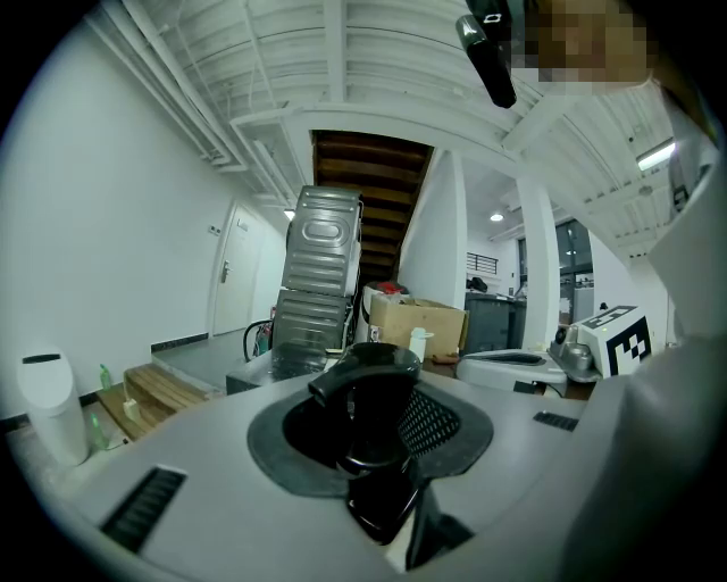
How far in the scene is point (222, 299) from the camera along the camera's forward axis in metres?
2.167

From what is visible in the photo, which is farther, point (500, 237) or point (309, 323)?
point (500, 237)

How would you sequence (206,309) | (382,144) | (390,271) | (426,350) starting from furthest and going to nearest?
(390,271), (206,309), (382,144), (426,350)

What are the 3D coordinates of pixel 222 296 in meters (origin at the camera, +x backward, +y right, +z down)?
(-2.169, -2.168, 0.130)

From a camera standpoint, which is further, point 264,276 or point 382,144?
point 264,276

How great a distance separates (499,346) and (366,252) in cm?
228.2

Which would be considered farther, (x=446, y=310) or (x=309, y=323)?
(x=309, y=323)

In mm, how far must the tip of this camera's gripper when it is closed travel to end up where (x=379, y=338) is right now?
847

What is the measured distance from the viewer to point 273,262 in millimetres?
3588

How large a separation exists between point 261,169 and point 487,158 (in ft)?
8.582

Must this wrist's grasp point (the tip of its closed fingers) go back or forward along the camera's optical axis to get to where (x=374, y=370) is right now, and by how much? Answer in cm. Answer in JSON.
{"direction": "back", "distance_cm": 2.6}

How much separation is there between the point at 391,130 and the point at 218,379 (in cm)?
276.8

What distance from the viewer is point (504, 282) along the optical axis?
4103mm

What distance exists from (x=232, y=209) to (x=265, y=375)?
105.97 inches

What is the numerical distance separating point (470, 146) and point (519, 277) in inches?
188.92

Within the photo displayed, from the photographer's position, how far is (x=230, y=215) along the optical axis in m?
2.042

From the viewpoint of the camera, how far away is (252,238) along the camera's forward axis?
8.946ft

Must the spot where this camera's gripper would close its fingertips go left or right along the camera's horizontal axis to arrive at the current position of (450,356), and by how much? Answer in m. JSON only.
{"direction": "right", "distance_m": 0.525}

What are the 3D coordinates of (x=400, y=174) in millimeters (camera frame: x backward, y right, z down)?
(-1763, 418, -1320)

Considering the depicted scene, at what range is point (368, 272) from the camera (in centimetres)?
310.9

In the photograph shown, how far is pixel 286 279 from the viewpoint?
3.896 ft

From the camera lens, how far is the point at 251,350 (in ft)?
6.208

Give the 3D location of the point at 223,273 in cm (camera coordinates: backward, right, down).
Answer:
(-213.5, -211.3, -21.3)

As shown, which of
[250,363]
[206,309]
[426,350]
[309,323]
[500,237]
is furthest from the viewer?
[500,237]

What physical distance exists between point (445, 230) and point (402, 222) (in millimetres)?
870

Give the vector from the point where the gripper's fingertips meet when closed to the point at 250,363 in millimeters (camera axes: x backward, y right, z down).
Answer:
(-454, -452, 242)

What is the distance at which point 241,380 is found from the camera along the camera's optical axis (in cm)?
42.5
